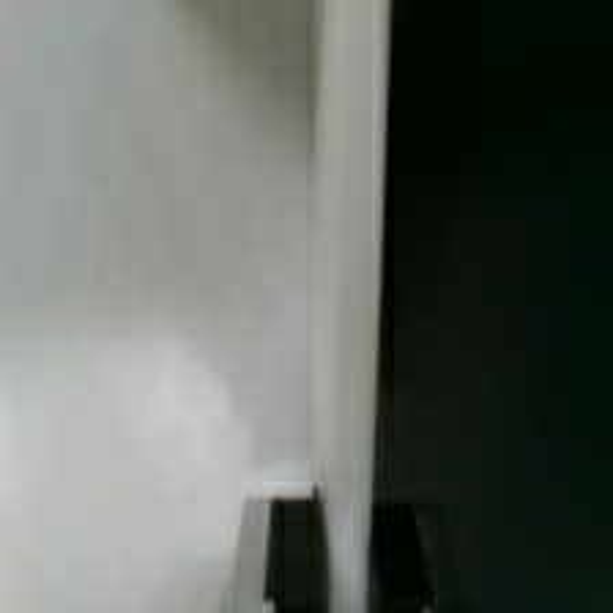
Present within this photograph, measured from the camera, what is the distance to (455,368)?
0.378ft

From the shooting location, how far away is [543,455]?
12.4 cm

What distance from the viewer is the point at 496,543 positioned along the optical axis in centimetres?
12.8

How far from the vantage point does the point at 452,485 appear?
12.2 cm

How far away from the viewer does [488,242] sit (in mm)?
110

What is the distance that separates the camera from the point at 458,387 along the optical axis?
0.382 ft

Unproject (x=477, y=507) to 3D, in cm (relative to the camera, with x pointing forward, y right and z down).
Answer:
(12.5, 4.8, 3.3)

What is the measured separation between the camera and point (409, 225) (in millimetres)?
107

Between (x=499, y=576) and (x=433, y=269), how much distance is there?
0.199 feet

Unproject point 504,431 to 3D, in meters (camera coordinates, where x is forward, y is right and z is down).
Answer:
(0.121, 0.054, 0.020)

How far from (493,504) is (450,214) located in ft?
0.170

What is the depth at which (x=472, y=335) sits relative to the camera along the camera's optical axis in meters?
0.114

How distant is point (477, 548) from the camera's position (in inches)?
5.02

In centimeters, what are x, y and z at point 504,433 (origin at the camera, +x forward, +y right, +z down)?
(12.1, 5.4, 2.1)
